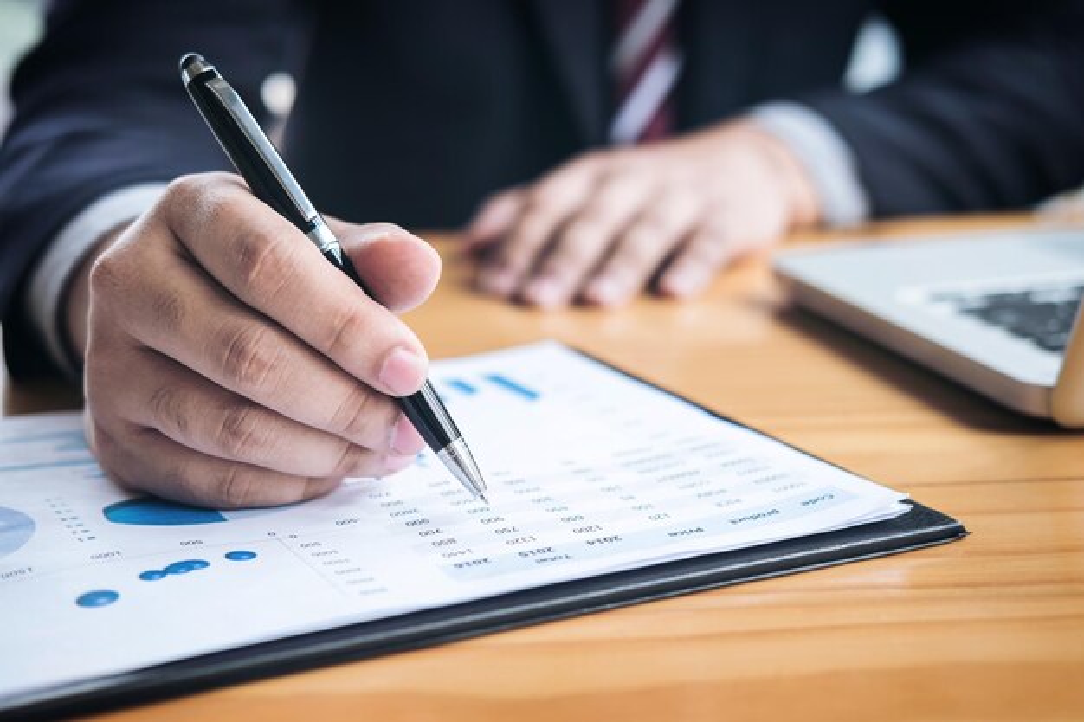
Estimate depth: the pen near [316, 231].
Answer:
41.6cm
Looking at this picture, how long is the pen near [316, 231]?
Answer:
13.2cm
